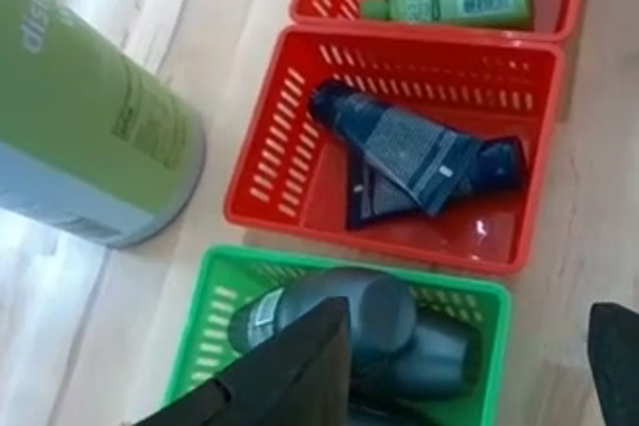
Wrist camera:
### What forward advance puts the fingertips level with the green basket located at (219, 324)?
approximately 17.7 cm

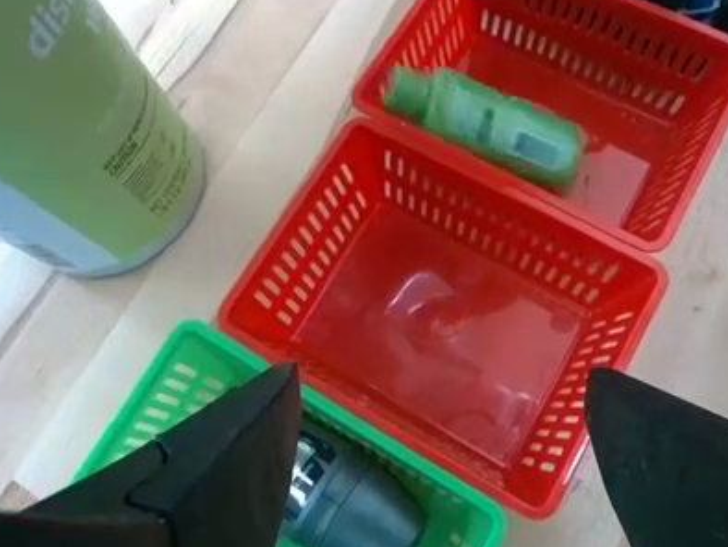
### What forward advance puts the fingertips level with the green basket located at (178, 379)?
approximately 12.6 cm

